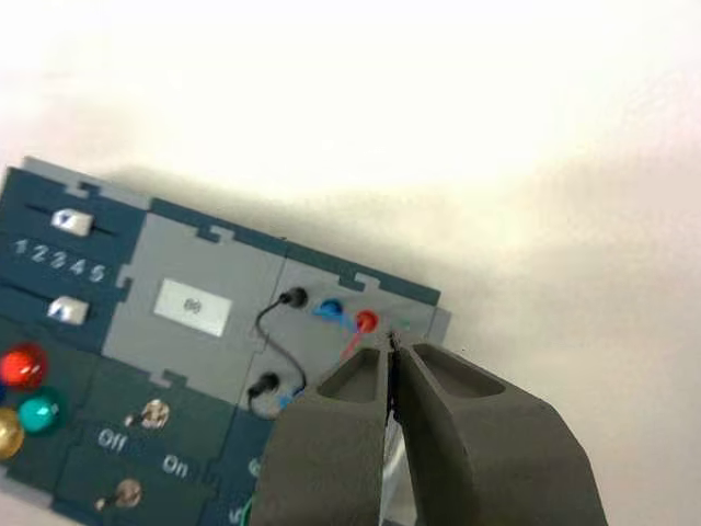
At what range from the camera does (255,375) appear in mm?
297

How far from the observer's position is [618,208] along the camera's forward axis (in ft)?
1.16

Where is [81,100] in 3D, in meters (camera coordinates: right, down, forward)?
(-0.238, -0.145, 0.415)

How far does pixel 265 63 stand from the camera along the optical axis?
0.40m

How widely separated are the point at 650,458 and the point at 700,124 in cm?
25.7

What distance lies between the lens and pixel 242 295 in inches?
11.87

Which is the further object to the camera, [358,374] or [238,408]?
[238,408]

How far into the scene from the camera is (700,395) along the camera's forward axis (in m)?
0.34

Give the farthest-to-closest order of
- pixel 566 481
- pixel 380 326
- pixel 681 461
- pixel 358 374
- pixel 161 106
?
pixel 161 106 → pixel 681 461 → pixel 380 326 → pixel 358 374 → pixel 566 481

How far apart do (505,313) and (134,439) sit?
0.914 ft

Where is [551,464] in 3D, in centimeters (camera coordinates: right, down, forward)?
(3.1, 3.1, 7.0)

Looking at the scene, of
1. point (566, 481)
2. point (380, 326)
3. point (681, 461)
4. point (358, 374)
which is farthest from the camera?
point (681, 461)

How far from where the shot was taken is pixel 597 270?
0.35 metres

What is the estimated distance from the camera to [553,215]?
35.9 centimetres

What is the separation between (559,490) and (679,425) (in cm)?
35.6

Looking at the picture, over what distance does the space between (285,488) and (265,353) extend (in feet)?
0.76

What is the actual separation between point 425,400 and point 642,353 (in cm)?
32.5

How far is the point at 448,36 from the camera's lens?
1.236ft

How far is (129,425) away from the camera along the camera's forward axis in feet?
1.00

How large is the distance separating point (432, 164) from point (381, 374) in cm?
29.8

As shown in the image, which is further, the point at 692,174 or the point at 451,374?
the point at 692,174

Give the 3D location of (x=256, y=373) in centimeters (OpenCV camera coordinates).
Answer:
(-5.9, 7.0, 29.7)

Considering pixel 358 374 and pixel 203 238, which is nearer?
pixel 358 374
